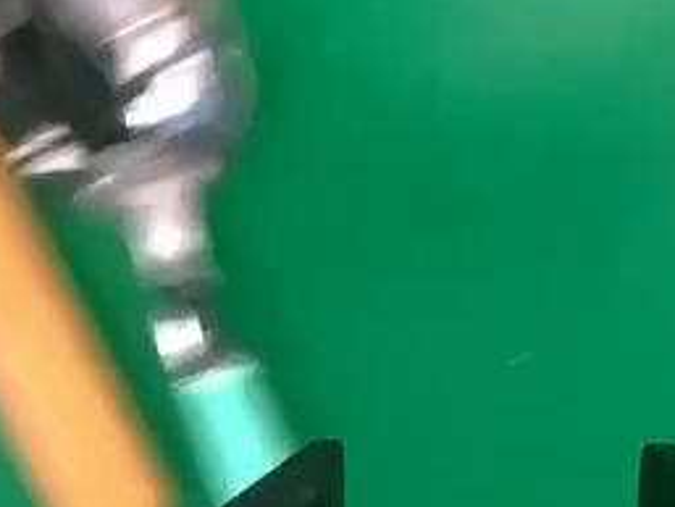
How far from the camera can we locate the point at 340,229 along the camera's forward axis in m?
0.15

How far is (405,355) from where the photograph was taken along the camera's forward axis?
0.503 ft

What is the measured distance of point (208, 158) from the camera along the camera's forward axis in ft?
0.46

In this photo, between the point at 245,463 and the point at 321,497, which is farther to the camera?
the point at 245,463

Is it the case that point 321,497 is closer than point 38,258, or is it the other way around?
point 321,497

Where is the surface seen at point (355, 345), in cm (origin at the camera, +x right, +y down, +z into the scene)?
(0.4, 1.7, 15.3)

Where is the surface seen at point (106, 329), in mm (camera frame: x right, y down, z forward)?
(-39, 13, 149)

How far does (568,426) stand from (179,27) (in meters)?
0.10

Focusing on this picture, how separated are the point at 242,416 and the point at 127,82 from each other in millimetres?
58

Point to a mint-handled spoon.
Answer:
(161, 164)

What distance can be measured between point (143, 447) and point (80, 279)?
0.03 meters

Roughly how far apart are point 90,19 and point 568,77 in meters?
0.07

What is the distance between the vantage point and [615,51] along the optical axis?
0.453ft

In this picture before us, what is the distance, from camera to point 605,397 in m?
0.16

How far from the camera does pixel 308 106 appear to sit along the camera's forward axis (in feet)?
0.46

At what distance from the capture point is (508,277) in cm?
14.9

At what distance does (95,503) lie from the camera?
0.15 meters

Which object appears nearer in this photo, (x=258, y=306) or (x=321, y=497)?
(x=321, y=497)
